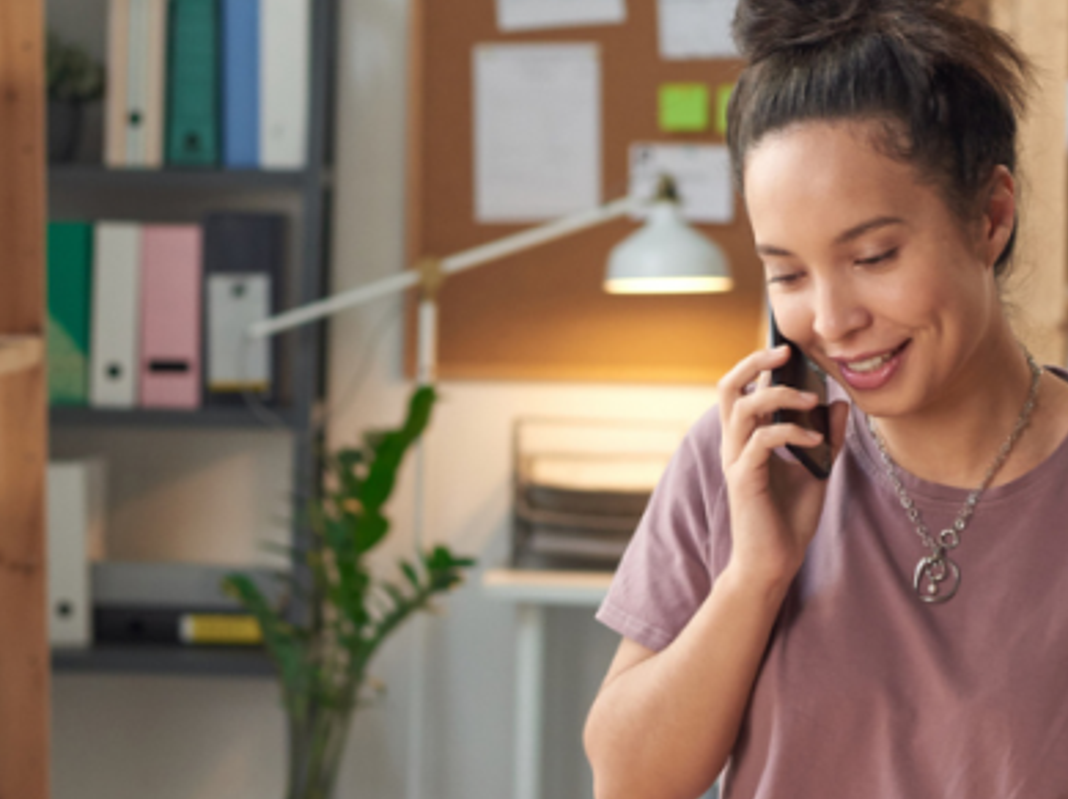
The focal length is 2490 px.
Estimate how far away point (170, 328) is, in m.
4.59
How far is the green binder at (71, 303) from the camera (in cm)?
459.4
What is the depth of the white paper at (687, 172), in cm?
474.2
